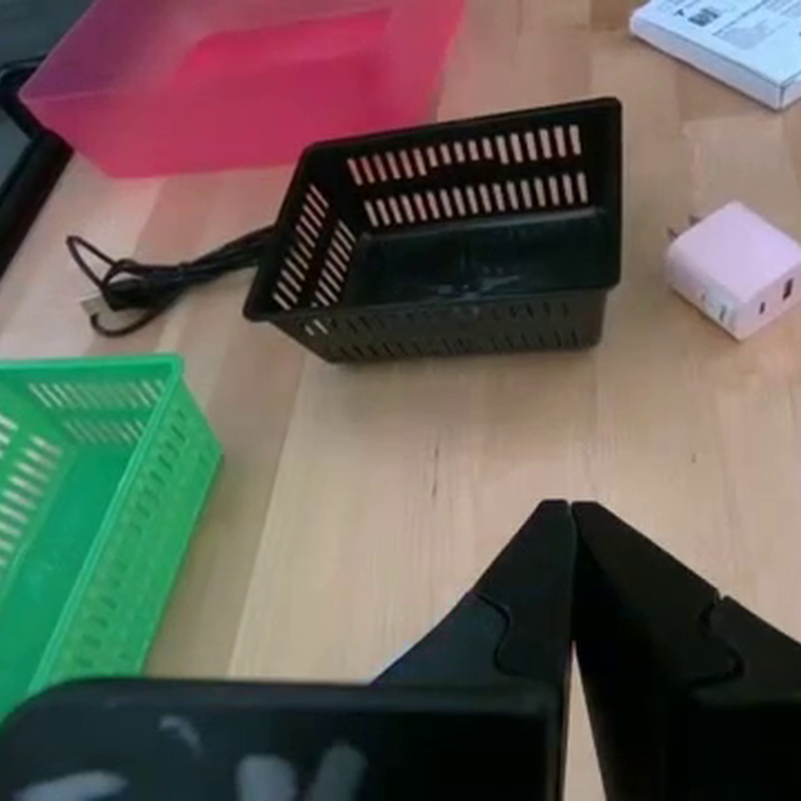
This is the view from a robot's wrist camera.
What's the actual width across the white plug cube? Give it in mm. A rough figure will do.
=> 52
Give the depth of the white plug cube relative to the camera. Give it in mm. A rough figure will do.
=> 279
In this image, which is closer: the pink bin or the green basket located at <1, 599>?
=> green basket
